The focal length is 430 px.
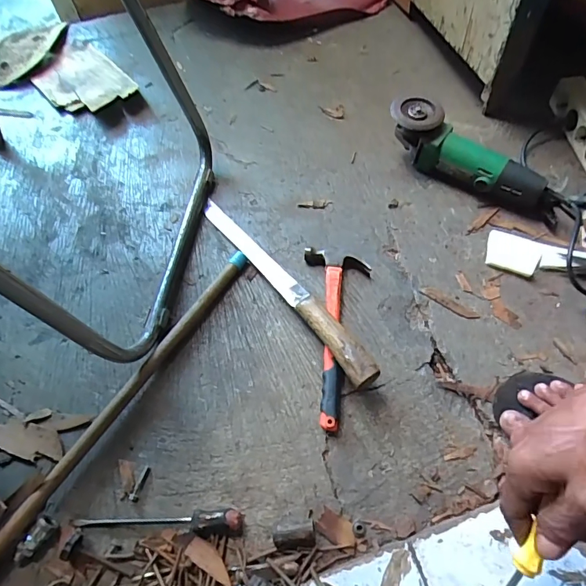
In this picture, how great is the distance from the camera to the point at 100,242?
68.2 cm

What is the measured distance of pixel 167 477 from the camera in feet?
1.699

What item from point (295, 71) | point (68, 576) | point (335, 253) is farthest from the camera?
point (295, 71)

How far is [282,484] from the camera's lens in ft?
1.672

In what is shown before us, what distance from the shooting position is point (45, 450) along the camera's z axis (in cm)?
52.8

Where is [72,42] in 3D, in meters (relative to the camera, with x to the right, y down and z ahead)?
(-0.475, -0.540, 0.925)

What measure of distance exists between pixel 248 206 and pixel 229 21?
0.461 meters

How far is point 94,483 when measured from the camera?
51.9cm

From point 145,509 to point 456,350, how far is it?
43.7 cm

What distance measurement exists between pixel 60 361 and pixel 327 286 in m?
0.382

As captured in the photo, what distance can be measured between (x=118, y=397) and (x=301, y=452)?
0.780 feet

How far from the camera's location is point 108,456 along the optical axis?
1.740 feet

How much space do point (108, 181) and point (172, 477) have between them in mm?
504

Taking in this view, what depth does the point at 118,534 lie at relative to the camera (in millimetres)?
488

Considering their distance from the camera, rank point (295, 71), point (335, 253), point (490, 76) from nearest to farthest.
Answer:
point (335, 253)
point (490, 76)
point (295, 71)

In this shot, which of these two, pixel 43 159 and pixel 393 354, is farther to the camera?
pixel 43 159

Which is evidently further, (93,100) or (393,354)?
(93,100)

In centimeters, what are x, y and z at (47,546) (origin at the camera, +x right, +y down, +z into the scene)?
(-27.6, 28.5, 48.4)

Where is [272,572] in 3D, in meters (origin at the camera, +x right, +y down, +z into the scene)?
(-0.021, 0.296, 0.455)

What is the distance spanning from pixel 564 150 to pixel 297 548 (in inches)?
30.21

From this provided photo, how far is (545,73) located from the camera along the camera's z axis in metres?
0.773

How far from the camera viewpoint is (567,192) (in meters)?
0.717
